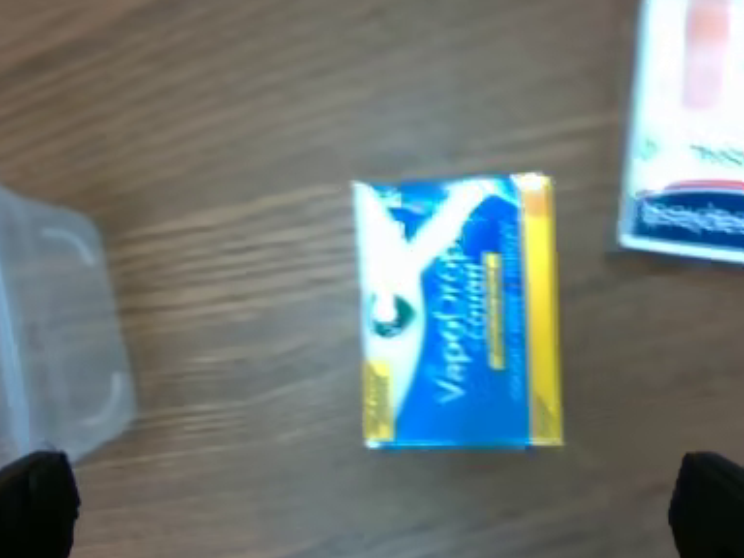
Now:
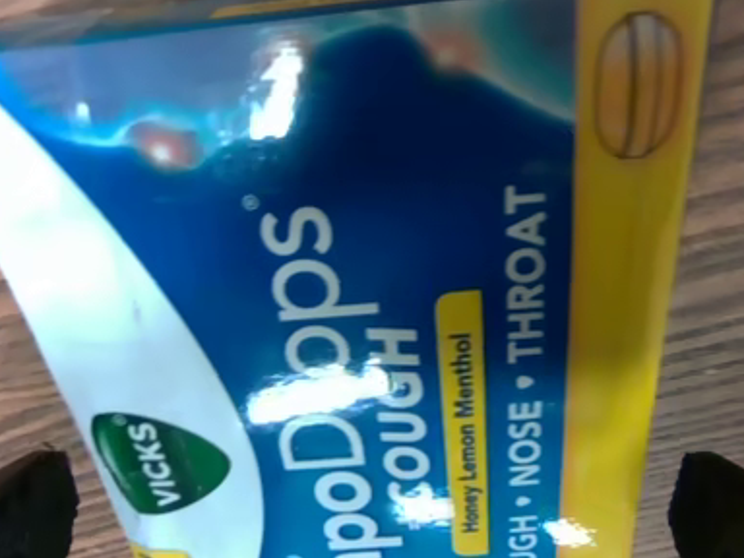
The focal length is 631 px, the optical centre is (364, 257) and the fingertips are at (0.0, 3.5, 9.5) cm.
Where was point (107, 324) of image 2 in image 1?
[389, 258]
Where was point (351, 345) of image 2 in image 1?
[461, 270]
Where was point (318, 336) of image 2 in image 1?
[452, 266]
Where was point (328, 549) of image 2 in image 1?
[445, 360]
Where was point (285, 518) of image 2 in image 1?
[431, 343]
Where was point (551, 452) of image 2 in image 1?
[524, 318]
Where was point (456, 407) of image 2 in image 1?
[493, 295]
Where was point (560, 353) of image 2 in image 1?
[523, 276]
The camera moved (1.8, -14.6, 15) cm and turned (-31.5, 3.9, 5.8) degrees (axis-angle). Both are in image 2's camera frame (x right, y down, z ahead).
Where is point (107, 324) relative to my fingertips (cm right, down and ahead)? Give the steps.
In image 1: (389, 258)
Lens distortion: small
Without the rotation = (389, 258) rotated by (31.5, -3.9, -5.8) degrees = (325, -128)
Shift in y = -128 - 324 = -452 px
Pixels from centre = -128 - 257 = -385 px
Depth = (focal length * move down - pixels from centre * move ahead) / shift = (631 * (-14.6) - (-385) * 15) / (-452) = (-9212.6 - (-5775)) / (-452) = -3437.6 / (-452) = 7.6 cm
Right of the camera = (x - centre x) * depth / focal length = (107 - 364) * 7.6 / 631 = -3.1 cm
Down from the camera = (y - centre y) * depth / focal length = (324 - 257) * 7.6 / 631 = 0.8 cm
From the fingertips = (right, down, depth) - fingertips = (-3.1, 0.8, 7.6) - (0.0, 3.5, 9.5) = (-3.1, -2.7, -1.9) cm
Would the fingertips close on that exact spot? no
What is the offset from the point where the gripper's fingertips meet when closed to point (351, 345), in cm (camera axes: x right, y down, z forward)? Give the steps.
In image 1: (461, 270)
Lens distortion: small
Without the rotation = (461, 270) rotated by (31.5, -3.9, -5.8) degrees = (410, -120)
Shift in y = -120 - 345 = -465 px
Pixels from centre = -120 - 257 = -377 px
Depth = (focal length * move down - pixels from centre * move ahead) / shift = (631 * (-14.6) - (-377) * 15) / (-465) = (-9212.6 - (-5655)) / (-465) = -3557.6 / (-465) = 7.7 cm
Right of the camera = (x - centre x) * depth / focal length = (351 - 364) * 7.7 / 631 = -0.2 cm
Down from the camera = (y - centre y) * depth / focal length = (345 - 257) * 7.7 / 631 = 1.1 cm
From the fingertips = (right, down, depth) - fingertips = (-0.2, 1.1, 7.7) - (0.0, 3.5, 9.5) = (-0.2, -2.4, -1.8) cm
Would the fingertips close on that exact spot? no
